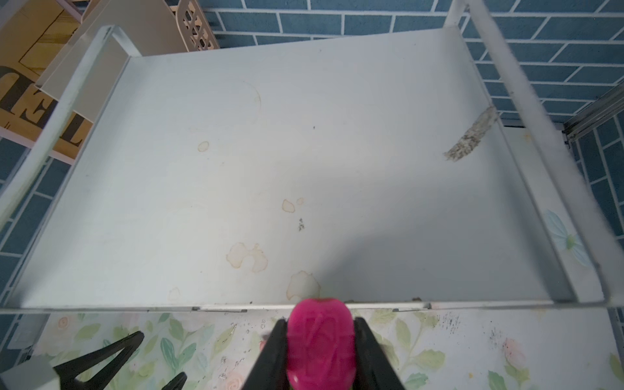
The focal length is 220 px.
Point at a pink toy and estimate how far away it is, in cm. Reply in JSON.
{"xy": [321, 333], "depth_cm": 7.6}
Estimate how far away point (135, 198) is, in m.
0.15
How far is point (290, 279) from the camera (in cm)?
12.7
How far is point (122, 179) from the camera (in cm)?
15.7
